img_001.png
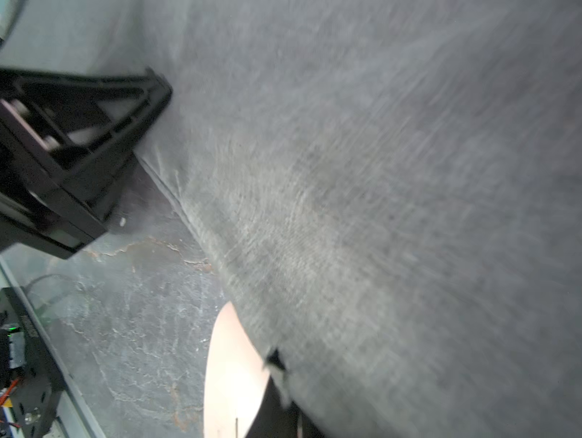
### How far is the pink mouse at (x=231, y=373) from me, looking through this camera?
13.1 cm.

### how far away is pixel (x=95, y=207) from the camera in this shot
14.3 cm.

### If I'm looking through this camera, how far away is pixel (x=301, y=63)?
11.5 cm.

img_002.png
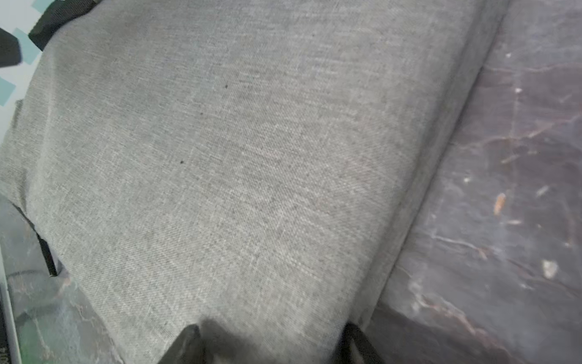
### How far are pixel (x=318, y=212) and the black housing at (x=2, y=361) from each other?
25.8 cm.

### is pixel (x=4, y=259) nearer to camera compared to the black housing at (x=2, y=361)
Nope.

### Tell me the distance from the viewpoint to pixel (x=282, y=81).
10.8 cm.

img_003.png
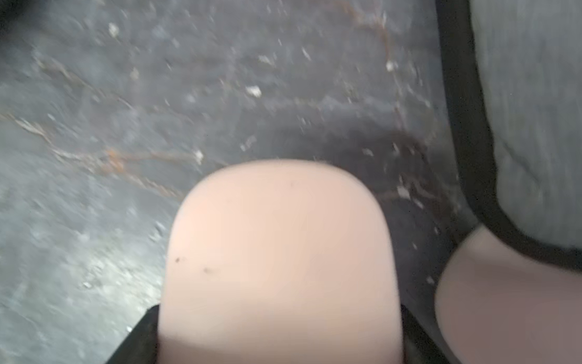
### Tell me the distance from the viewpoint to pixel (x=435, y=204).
14.2 cm.

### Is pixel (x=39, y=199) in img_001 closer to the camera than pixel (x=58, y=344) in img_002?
Yep.

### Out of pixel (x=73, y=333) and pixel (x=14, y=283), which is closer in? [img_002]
Pixel (x=73, y=333).

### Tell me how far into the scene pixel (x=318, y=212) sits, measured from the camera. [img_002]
8.9 cm.

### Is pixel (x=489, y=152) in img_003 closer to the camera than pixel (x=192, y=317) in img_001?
Yep.

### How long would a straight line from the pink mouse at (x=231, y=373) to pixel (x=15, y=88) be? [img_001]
16.5 cm.

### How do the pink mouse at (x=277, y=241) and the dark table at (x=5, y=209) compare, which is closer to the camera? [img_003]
The pink mouse.

